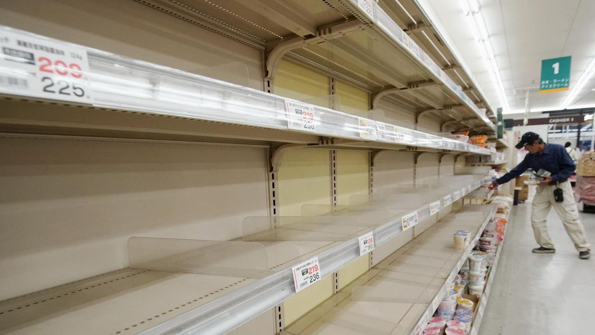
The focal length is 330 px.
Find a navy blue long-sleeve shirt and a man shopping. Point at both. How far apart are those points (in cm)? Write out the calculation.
Navy blue long-sleeve shirt: at (545, 162), depth ~ 386.6 cm
Man shopping: at (550, 192), depth ~ 394.8 cm
Gap in the image plane ~ 37.9 cm
Depth gap = 394.8 - 386.6 = 8.2 cm
Total distance = sqrt(gap in the image plane**2 + depth gap**2) = sqrt(37.9**2 + 8.2**2) = 38.8 cm
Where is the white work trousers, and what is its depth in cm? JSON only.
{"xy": [562, 212], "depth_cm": 388.4}
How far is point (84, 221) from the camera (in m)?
1.198
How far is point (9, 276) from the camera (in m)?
1.093
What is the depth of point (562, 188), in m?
3.831
